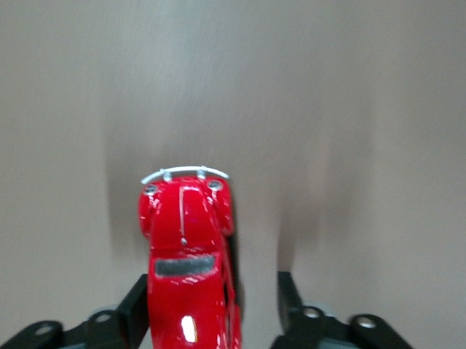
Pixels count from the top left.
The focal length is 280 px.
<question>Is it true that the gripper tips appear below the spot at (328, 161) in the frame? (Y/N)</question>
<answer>Y</answer>
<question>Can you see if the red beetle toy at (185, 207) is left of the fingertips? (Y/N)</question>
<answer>Y</answer>
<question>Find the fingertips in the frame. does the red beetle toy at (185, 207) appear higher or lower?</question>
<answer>higher</answer>
